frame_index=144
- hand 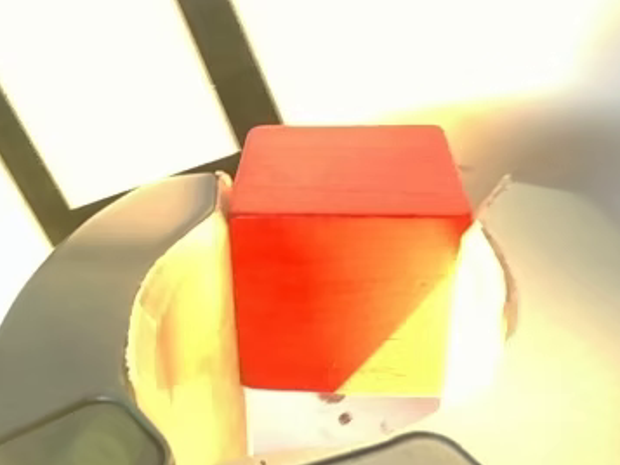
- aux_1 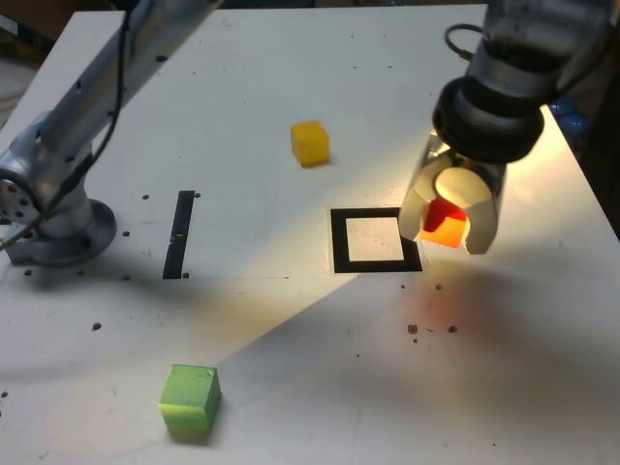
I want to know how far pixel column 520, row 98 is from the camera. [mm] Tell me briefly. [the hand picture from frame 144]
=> About 188 mm from the camera.
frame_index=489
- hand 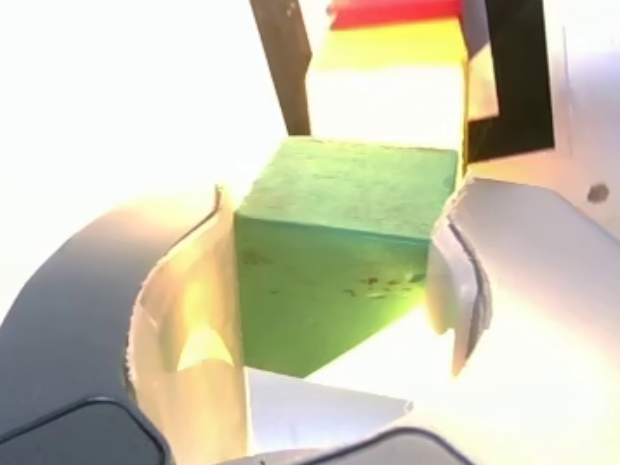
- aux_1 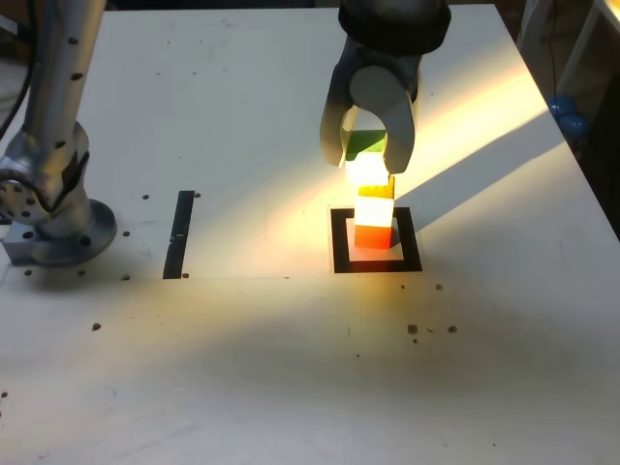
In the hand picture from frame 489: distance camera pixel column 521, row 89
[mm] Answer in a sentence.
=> The camera is 255 mm from pixel column 521, row 89.
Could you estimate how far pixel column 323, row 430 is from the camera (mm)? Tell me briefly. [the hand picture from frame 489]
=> Close to 357 mm.
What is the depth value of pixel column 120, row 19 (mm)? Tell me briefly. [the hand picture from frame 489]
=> Maybe 255 mm.
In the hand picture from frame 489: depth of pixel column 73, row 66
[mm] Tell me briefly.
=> Estimated at 266 mm.
